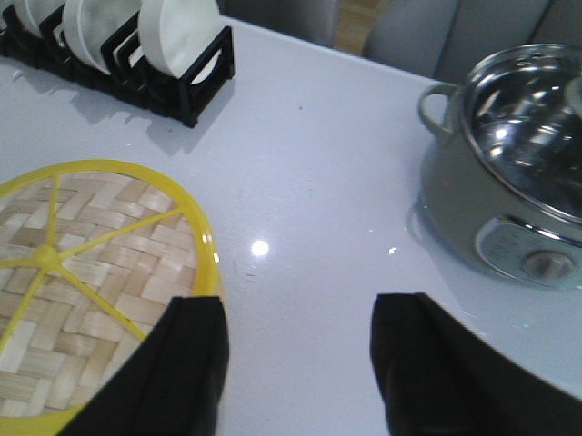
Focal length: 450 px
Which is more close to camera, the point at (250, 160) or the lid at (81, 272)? lid at (81, 272)
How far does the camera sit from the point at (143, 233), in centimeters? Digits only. 33.8
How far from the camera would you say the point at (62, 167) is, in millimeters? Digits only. 378
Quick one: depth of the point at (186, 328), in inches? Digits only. 3.8
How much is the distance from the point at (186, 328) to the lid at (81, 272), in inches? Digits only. 9.7
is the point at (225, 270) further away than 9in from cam Yes
